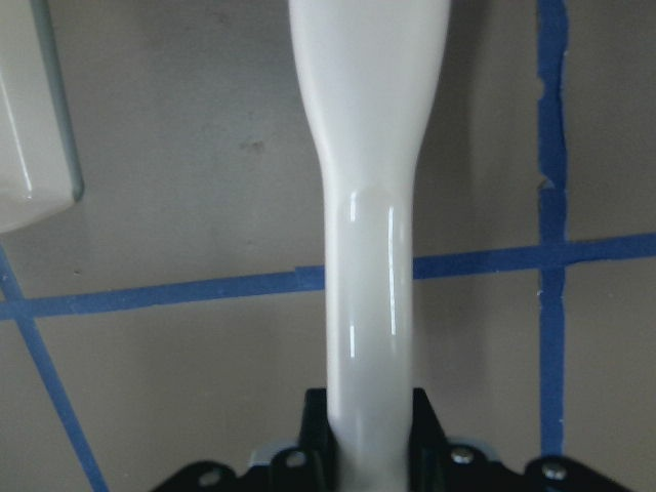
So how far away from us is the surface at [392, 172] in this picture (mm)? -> 119
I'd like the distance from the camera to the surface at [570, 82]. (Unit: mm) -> 161
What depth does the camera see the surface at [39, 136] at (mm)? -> 190
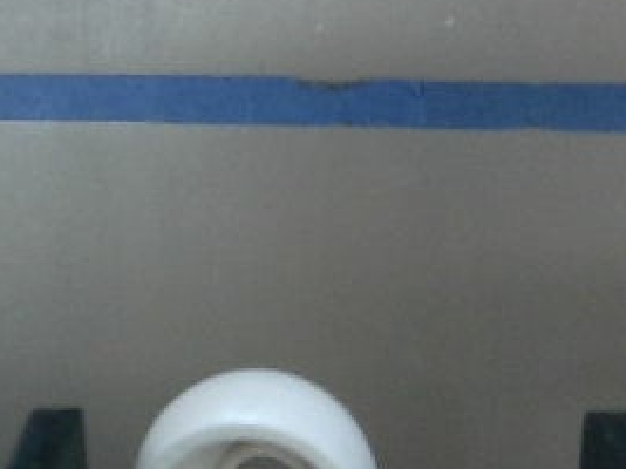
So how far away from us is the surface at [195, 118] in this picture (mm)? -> 223
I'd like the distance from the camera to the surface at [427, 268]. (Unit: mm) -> 223
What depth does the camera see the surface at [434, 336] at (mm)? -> 225
